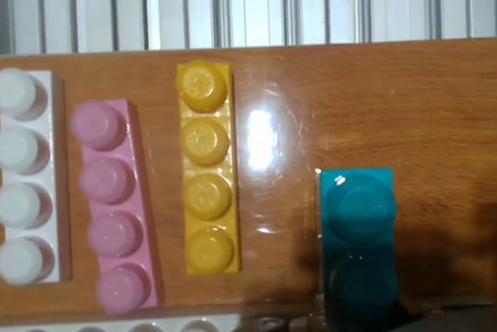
**How far does the camera sit from the yellow brick? A rough figure will do. Answer in a sentence.**
The picture puts the yellow brick at a depth of 27 cm.

**What gripper opening do I need for the yellow brick? A rough figure will do. Answer in a sentence.**
Side to side, the width of the yellow brick is about 3 cm.

**From end to end, how long is the yellow brick? A rough figure will do. Answer in a sentence.**
The maximum extent of the yellow brick is roughly 12 cm.

